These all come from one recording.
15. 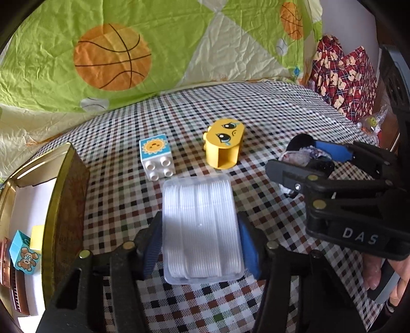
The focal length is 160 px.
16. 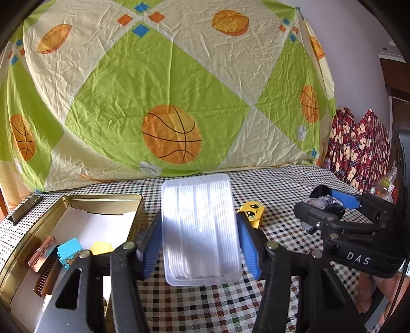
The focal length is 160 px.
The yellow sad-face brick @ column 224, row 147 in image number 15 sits 151 millimeters from the camera.
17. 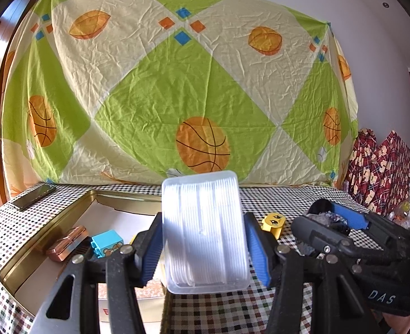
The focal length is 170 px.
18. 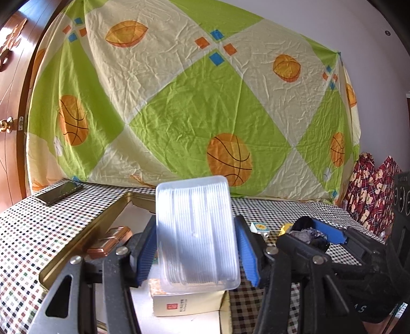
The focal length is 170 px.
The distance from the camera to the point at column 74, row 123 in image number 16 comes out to 301 millimeters.
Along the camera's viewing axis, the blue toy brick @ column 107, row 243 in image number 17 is 181 millimeters out.
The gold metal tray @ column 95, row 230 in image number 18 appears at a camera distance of 196 millimeters.
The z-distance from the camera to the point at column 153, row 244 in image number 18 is 92 millimeters.
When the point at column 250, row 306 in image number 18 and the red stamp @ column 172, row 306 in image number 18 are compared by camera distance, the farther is the point at column 250, row 306 in image number 18.
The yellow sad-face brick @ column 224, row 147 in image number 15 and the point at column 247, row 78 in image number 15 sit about 356 millimeters from each other.
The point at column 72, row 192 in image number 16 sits 355 millimeters from the camera.
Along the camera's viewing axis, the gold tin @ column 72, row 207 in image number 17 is 225 millimeters out.
